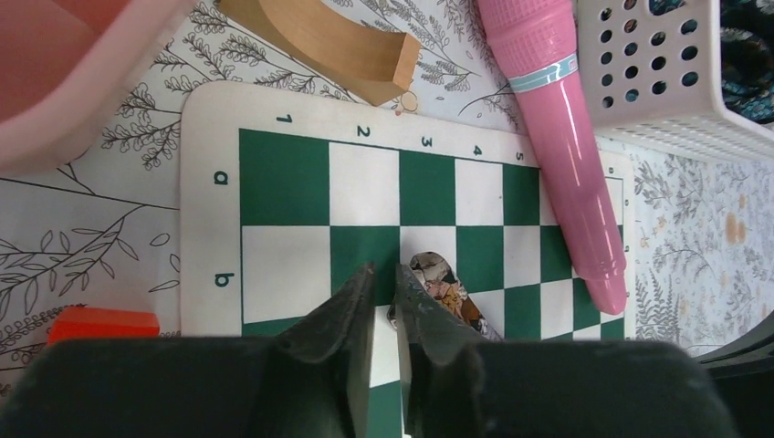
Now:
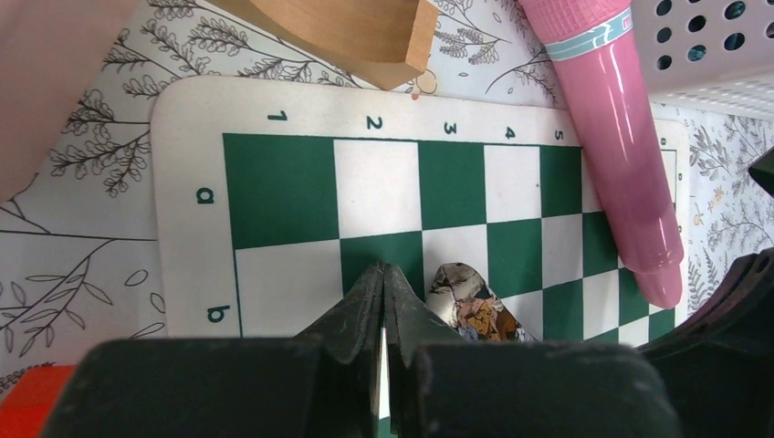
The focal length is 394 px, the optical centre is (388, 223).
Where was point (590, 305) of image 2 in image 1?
[546, 309]
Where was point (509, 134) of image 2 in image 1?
[477, 151]
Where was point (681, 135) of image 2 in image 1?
[627, 167]
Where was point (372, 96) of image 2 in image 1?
[363, 109]
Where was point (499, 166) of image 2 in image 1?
[468, 178]
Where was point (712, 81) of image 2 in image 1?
[644, 118]
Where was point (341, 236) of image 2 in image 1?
[331, 224]
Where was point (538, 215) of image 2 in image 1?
[501, 223]
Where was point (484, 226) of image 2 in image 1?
[453, 228]
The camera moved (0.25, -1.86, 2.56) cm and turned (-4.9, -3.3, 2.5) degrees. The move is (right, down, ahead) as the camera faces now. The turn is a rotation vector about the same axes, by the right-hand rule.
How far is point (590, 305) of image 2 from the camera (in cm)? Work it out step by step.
Same point in image 1: (546, 309)
Lens distortion: small
With the camera's turn undone = (546, 309) rotated by (4.9, 3.3, -2.5) degrees = (573, 268)
Shift in y = 268 - 305 = -37 px
Pixels from centre = 268 - 223 = 45 px
Depth = (focal length · move down - pixels from centre · move ahead) / shift = (394 · (-1.86) - 45 · 2.56) / (-37) = (-732.84 - 115.2) / (-37) = -848.04 / (-37) = 22.9 cm
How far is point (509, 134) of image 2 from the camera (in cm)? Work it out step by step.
Same point in image 1: (477, 151)
Lens distortion: small
With the camera's turn undone = (477, 151) rotated by (4.9, 3.3, -2.5) degrees = (499, 110)
Shift in y = 110 - 134 = -24 px
Pixels from centre = 110 - 223 = -113 px
Depth = (focal length · move down - pixels from centre · move ahead) / shift = (394 · (-1.86) - (-113) · 2.56) / (-24) = (-732.84 - (-289.28)) / (-24) = -443.56 / (-24) = 18.5 cm
